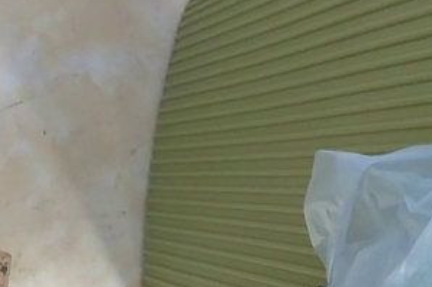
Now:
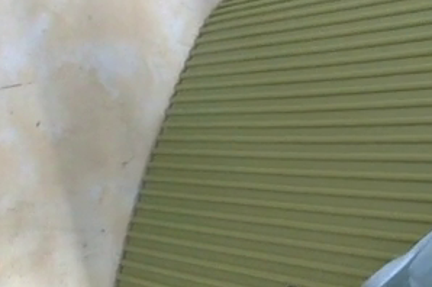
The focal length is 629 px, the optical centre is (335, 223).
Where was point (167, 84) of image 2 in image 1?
[161, 73]
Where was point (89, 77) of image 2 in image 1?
[84, 82]
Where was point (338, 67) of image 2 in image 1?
[278, 33]
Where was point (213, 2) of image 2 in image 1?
out of view
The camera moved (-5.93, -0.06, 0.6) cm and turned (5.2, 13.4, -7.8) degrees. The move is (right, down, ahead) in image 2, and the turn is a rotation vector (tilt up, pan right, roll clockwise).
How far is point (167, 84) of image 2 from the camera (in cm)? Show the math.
In image 1: (161, 73)
Lens distortion: small
Corrected for the turn = (161, 73) rotated by (-5.2, -13.4, 7.8) degrees = (15, 87)
Disparity in x = 15 - 167 = -152 px
Pixels from centre = 15 - 335 = -320 px
Depth = (focal length * move right - pixels from centre * move ahead) / disparity = (629 * (-5.93) - (-320) * 0.6) / (-152) = (-3729.97 - (-192)) / (-152) = -3537.97 / (-152) = 23.3 cm
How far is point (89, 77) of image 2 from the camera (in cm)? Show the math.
In image 1: (84, 82)
Lens distortion: small
Corrected for the turn = (84, 82) rotated by (-5.2, -13.4, 7.8) degrees = (-79, 80)
Disparity in x = -79 - 89 = -168 px
Pixels from centre = -79 - 335 = -414 px
Depth = (focal length * move right - pixels from centre * move ahead) / disparity = (629 * (-5.93) - (-414) * 0.6) / (-168) = (-3729.97 - (-248.4)) / (-168) = -3481.57 / (-168) = 20.7 cm
